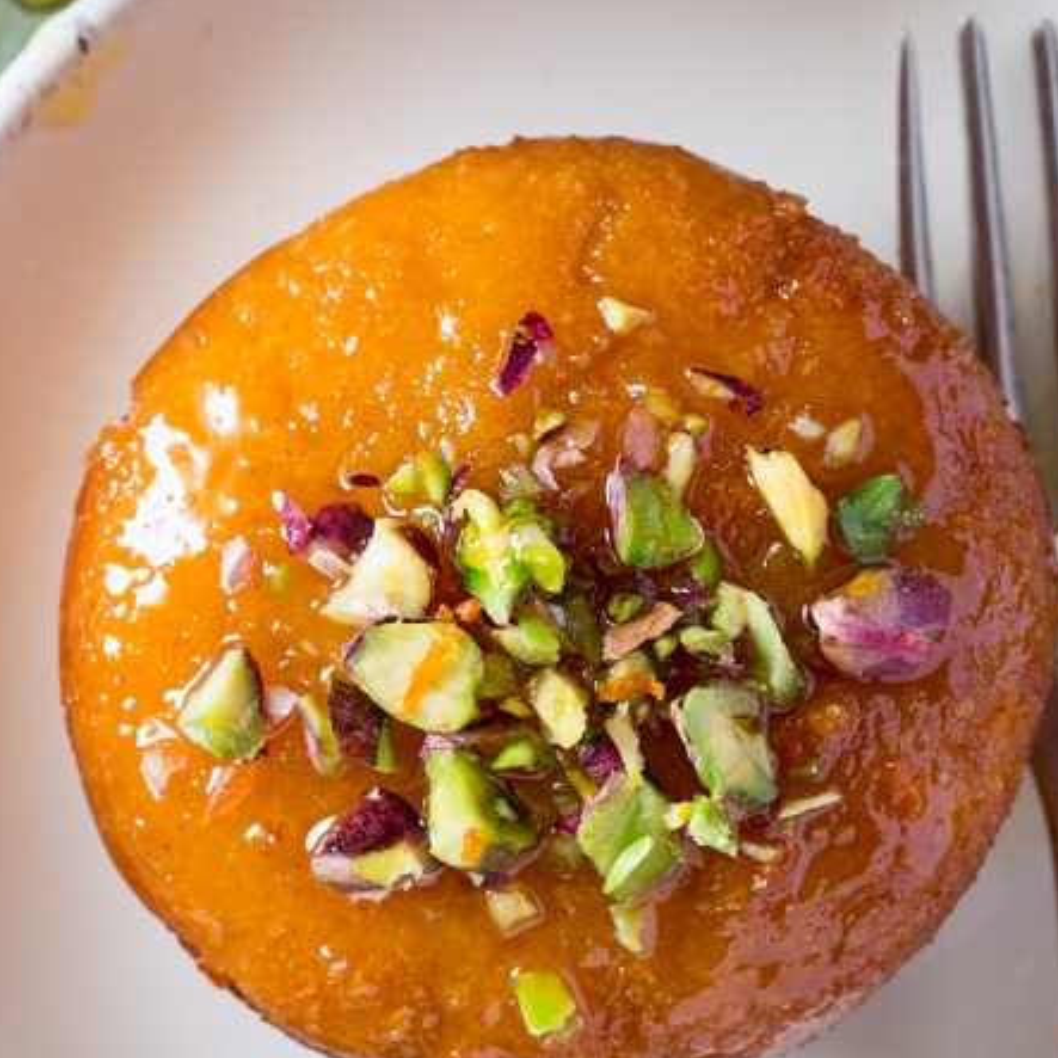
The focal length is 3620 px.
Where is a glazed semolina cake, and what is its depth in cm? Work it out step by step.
Pixel: (560, 624)
Endpoints: (89, 777), (1032, 469)
Apparent size = √((1032 - 89)² + (777 - 469)²) = 992 px
Actual size ≈ 7.2 cm
Distance from the camera = focal length × actual size / apparent size = 3620 × 7.2 / 992 = 26.3 cm
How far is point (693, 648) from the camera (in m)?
0.253
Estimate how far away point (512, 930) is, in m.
0.260
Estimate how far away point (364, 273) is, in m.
0.267
